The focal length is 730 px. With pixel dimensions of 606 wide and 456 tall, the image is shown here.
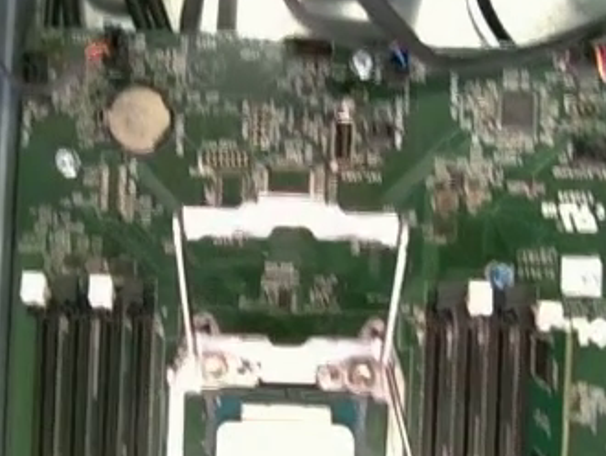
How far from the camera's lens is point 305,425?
22.8 cm

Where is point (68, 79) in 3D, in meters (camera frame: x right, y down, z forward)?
(-0.076, -0.048, 0.234)

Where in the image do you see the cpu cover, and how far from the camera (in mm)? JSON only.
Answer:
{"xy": [195, 256], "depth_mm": 236}

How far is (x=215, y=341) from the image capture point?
0.232 metres

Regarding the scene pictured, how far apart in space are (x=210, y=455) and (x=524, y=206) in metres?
0.129

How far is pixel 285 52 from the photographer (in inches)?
9.37

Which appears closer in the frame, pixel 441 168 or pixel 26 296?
pixel 26 296

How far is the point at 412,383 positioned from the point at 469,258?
4.4 centimetres

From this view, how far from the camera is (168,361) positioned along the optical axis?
0.235 m

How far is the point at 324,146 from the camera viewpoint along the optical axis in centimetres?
23.7

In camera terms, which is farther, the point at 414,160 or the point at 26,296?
the point at 414,160

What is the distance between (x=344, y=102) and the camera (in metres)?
0.227

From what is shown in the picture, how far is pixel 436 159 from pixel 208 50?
0.082 metres

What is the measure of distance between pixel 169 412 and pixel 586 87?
0.564 feet

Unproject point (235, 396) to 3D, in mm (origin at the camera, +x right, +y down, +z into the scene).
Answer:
(-21, 53, 230)

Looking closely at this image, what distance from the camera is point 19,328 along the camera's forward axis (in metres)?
0.232

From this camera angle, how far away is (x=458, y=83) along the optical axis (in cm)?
23.9
